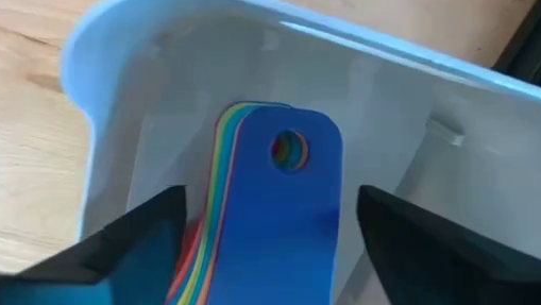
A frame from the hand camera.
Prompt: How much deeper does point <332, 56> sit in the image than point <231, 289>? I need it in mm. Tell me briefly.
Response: Around 36 millimeters, I think.

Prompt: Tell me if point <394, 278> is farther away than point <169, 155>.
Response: no

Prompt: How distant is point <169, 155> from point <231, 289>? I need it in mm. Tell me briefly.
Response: Roughly 63 millimeters in a straight line.

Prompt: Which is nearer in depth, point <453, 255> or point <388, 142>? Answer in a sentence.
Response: Point <453, 255> is closest.

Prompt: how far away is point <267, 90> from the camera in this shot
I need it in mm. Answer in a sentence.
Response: It's 130 millimeters away.

